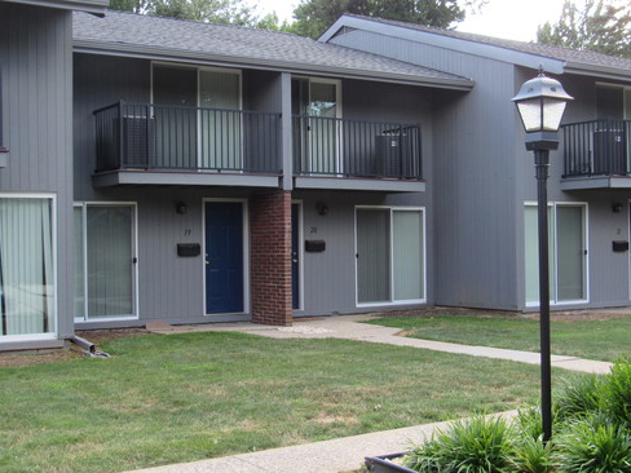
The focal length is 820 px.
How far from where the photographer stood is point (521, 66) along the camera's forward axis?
1585 cm

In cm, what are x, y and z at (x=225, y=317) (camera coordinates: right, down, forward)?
(-162, 146, 1487)

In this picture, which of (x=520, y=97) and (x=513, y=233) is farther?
(x=513, y=233)

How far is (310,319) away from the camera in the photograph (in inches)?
613

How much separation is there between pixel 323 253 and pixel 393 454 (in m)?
10.5

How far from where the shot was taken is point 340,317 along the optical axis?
1596cm

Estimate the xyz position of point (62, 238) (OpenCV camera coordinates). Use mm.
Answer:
(-3480, 27, 11320)

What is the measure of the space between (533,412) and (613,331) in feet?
25.6

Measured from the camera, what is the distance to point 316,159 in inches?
608

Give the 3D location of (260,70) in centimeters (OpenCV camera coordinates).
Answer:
(-95, -287, 1421)

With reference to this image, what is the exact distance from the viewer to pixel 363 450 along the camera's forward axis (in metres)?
5.86

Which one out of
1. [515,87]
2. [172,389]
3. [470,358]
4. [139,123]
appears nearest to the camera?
[172,389]

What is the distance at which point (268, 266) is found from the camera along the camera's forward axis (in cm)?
1447

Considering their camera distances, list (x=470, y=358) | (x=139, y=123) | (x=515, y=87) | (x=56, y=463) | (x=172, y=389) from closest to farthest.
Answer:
(x=56, y=463) < (x=172, y=389) < (x=470, y=358) < (x=139, y=123) < (x=515, y=87)

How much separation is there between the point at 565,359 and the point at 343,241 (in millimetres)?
6915

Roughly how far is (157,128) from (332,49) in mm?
5755

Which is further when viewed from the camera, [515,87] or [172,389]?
[515,87]

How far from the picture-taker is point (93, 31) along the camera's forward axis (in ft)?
44.8

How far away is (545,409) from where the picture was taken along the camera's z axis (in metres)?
5.37

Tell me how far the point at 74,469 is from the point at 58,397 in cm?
256

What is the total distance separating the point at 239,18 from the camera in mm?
40139

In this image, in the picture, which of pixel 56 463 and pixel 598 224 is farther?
pixel 598 224

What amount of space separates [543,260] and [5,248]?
7843mm
